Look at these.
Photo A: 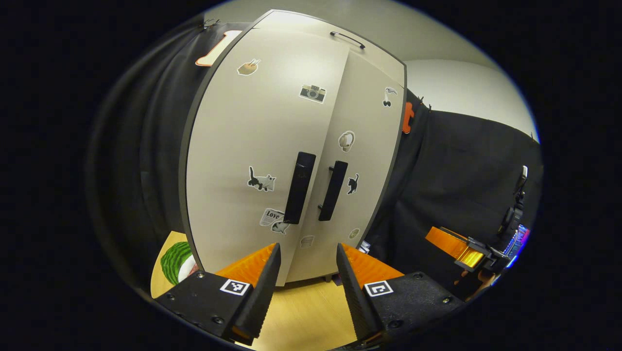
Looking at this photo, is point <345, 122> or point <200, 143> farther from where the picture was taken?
point <345, 122>

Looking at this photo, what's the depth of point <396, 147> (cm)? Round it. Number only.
47

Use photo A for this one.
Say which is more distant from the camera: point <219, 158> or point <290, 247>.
point <290, 247>

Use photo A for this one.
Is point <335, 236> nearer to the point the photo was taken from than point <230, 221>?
no

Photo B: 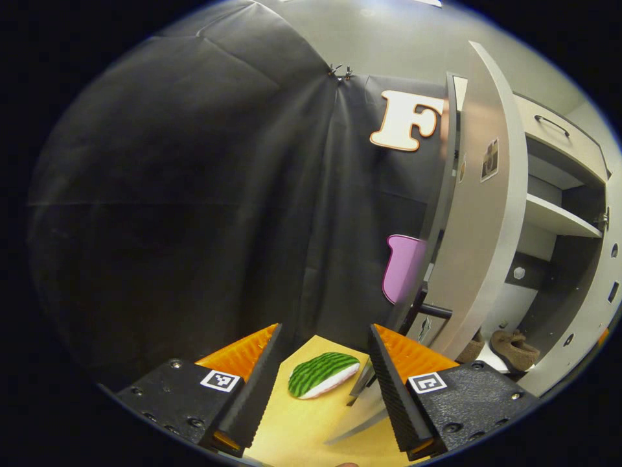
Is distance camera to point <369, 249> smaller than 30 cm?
no

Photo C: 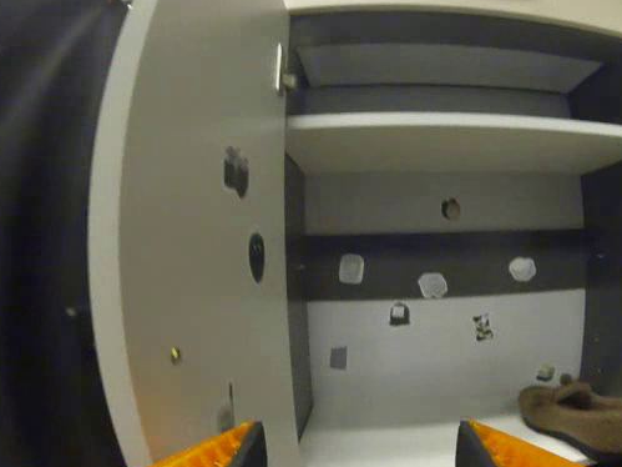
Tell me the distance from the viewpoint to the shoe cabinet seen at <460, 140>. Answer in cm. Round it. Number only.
44

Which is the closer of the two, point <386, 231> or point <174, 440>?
point <174, 440>

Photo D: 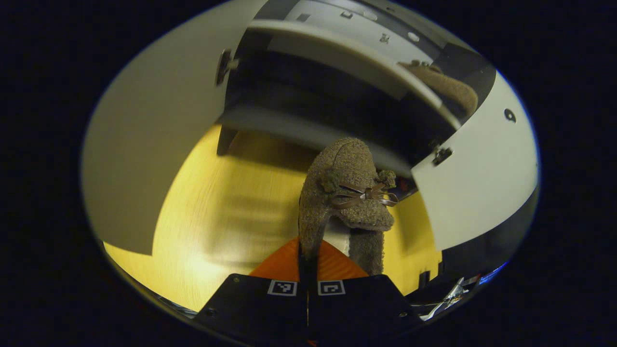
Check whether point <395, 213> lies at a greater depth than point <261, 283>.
yes

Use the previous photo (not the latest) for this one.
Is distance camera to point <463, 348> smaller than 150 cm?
yes

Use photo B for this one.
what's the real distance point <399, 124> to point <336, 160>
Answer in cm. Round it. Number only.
30

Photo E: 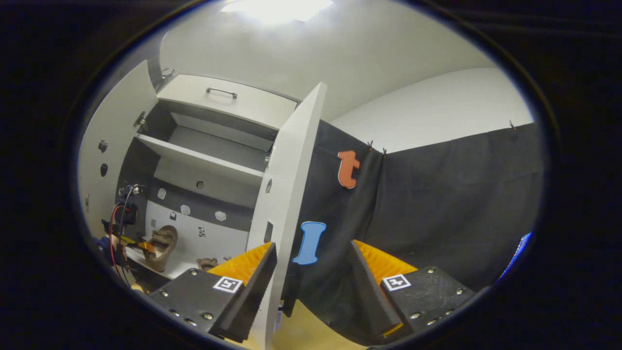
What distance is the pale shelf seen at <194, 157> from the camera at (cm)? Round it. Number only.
35

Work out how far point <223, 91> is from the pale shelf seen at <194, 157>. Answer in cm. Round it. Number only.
26

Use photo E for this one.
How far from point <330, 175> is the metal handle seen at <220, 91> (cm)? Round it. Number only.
74

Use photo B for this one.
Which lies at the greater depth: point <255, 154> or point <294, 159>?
point <294, 159>

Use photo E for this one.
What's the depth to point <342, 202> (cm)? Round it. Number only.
93

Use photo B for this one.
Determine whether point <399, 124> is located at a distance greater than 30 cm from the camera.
yes

